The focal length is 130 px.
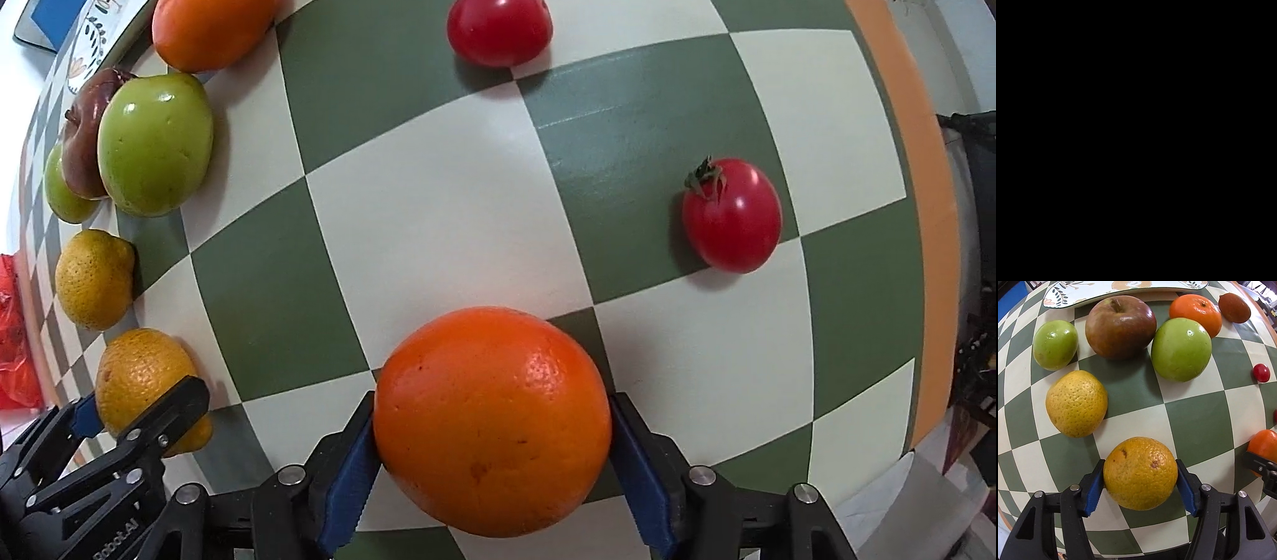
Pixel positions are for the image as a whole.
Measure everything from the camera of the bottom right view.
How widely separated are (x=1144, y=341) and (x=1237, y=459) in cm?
16.6

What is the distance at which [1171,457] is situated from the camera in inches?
3.57

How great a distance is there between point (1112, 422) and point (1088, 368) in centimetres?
6.3

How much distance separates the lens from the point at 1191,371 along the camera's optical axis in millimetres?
86

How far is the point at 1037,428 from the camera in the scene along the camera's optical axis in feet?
0.415

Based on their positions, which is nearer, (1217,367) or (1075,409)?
(1075,409)

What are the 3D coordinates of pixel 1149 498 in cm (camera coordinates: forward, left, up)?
(7.5, -0.8, -5.1)

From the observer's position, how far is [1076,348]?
104mm

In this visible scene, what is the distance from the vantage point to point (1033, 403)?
12.6 cm

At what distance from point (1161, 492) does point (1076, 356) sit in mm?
153

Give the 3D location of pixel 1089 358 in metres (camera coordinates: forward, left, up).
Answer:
(0.124, 0.051, 0.067)

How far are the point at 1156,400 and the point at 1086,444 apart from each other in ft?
0.272

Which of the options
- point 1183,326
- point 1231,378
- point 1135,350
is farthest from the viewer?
point 1231,378

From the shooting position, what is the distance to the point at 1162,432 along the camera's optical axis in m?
0.125

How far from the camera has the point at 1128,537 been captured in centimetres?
12.8

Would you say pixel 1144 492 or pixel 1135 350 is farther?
pixel 1135 350

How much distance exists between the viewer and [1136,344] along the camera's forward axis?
3.47 inches
